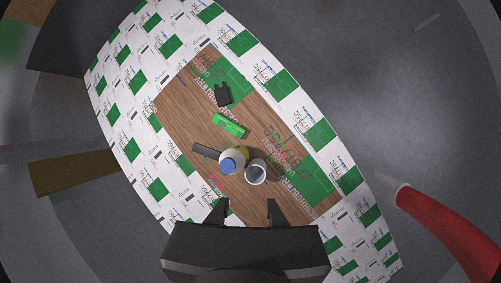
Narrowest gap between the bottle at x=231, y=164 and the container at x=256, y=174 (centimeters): 0.6
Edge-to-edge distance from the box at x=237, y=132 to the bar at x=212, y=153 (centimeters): 5.4
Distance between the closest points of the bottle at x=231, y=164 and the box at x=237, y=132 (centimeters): 1.5
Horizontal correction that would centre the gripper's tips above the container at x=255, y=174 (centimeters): 2.6
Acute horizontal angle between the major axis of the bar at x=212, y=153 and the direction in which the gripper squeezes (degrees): 18
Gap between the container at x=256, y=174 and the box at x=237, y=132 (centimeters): 5.9
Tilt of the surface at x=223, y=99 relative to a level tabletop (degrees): 0
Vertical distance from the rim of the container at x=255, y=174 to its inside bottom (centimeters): 7.5
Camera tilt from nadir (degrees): 8
